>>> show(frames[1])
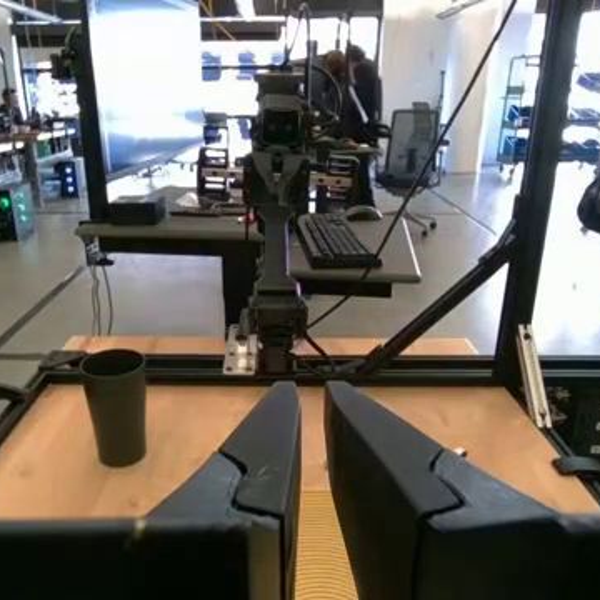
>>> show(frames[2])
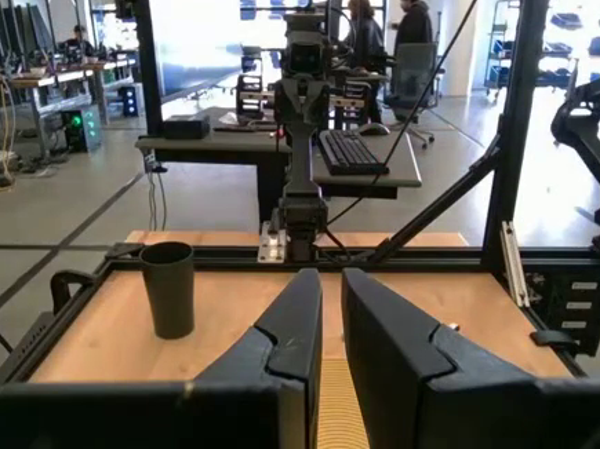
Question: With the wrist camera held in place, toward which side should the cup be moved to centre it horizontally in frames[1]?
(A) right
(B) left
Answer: (A) right

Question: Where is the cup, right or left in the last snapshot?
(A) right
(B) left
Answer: (B) left

